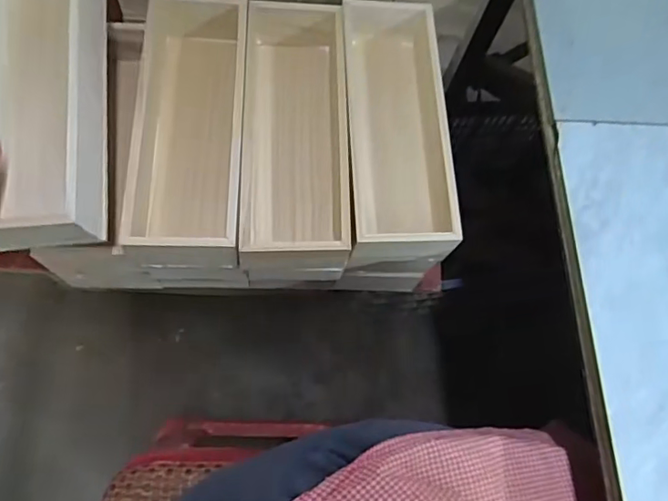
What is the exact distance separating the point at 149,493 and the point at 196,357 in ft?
1.769

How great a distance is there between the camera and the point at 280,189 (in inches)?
21.95

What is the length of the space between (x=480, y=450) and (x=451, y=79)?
0.730 metres

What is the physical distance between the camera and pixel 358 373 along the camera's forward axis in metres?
1.080

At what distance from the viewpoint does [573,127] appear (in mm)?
490

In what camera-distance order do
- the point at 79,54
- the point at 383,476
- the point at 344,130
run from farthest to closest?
the point at 344,130, the point at 79,54, the point at 383,476

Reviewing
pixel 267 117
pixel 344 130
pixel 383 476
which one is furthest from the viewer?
pixel 267 117

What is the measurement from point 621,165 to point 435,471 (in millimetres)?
316

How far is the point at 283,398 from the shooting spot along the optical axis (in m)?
1.036

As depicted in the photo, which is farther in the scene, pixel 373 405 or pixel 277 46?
pixel 373 405

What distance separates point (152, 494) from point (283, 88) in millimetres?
437

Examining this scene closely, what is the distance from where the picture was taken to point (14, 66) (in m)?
0.502

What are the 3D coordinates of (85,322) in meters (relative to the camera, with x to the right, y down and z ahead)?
(-0.478, 0.139, 1.025)

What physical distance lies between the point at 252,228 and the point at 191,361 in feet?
1.912

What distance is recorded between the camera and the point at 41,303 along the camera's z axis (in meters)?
1.032

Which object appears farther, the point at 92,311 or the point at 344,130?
the point at 92,311

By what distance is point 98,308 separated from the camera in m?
1.025

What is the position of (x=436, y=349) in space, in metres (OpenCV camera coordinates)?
(0.211, 0.203, 1.091)

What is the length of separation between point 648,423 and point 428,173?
1.017ft

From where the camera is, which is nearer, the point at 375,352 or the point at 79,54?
the point at 79,54

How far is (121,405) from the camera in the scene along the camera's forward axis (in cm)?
99.4

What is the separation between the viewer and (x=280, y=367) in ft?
3.432

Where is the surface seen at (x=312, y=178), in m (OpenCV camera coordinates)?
(-0.023, -0.077, 0.566)
